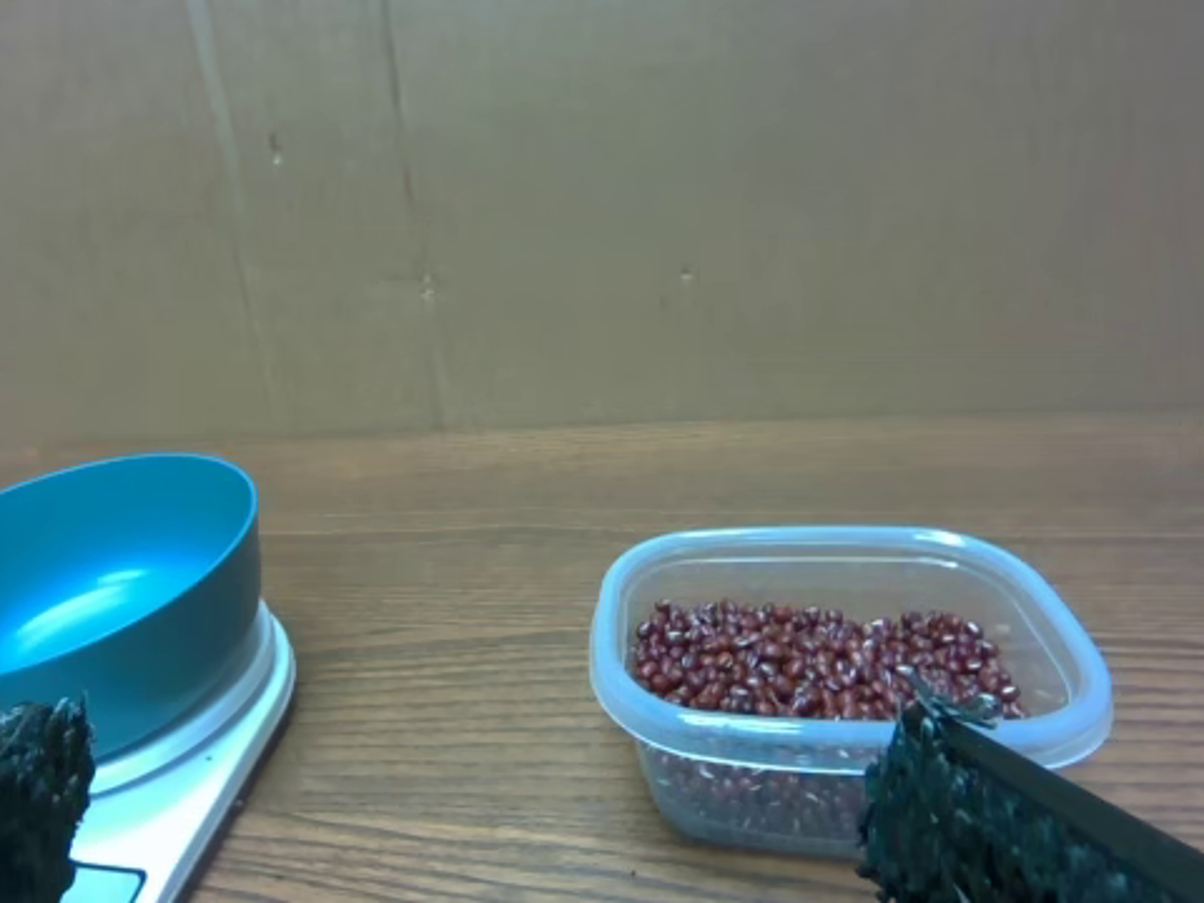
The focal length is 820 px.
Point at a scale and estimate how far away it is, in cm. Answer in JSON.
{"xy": [166, 786], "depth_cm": 31.5}
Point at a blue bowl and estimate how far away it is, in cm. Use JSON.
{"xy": [73, 590], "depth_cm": 40.2}
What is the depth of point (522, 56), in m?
0.539
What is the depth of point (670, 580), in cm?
33.6
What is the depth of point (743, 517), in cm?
48.8
